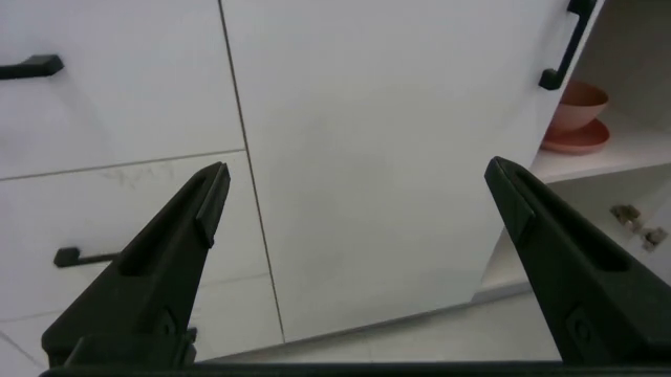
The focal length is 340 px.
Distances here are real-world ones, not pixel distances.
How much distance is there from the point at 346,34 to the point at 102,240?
0.356m

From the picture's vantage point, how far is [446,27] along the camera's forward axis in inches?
12.60

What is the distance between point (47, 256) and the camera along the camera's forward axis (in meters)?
0.398

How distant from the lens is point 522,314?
2.551 ft

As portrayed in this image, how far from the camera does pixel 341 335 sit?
2.385 ft

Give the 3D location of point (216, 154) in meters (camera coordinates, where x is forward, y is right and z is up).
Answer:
(0.357, -0.123, 0.041)

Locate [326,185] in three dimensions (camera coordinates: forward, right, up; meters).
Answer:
(0.410, -0.010, 0.009)

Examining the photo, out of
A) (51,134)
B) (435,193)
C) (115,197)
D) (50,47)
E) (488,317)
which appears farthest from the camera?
(488,317)

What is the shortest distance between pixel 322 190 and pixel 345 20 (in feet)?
0.615

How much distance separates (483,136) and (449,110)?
67 mm

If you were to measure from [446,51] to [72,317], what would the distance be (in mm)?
352

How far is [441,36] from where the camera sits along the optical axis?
324mm

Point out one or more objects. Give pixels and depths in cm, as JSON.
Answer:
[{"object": "closed door", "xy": [367, 126], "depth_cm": 37.0}]

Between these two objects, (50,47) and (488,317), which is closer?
(50,47)

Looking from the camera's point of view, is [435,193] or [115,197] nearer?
[115,197]

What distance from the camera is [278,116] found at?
1.128 feet

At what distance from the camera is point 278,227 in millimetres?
437

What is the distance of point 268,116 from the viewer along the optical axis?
1.122ft
